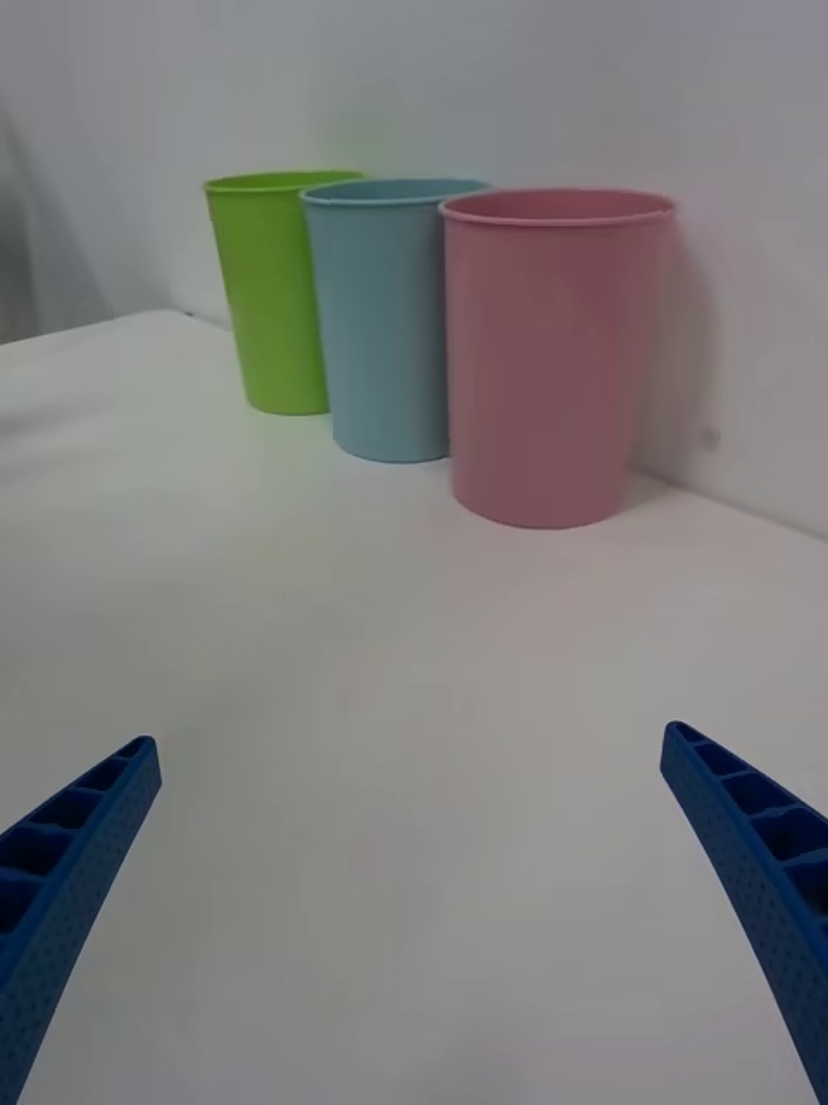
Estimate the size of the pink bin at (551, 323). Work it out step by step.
True size ≈ 26.3 cm
Edge pixels: (558, 190), (558, 527)
Size in the image = 527 - 190 = 337 px
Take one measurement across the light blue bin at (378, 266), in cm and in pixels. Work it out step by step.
True size ≈ 26.2 cm
Edge pixels: (393, 180), (393, 461)
Size in the image = 461 - 180 = 281 px
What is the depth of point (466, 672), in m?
0.407
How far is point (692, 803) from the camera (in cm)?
13.1
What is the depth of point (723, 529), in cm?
52.9
